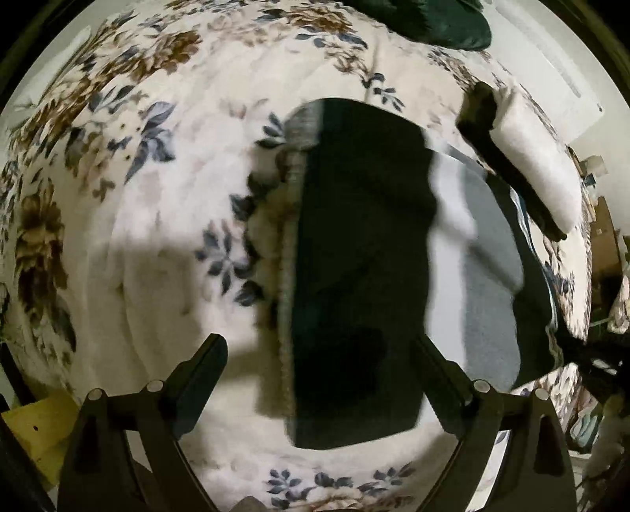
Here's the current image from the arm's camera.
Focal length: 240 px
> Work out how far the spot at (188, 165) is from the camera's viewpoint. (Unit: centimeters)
18.0
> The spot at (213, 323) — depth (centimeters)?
16.7
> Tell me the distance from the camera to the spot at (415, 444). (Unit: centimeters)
18.1
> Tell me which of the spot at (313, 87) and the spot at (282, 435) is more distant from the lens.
spot at (313, 87)
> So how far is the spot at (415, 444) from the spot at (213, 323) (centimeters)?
22.6
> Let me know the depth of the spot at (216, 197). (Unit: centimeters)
18.3
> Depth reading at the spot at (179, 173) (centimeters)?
17.6
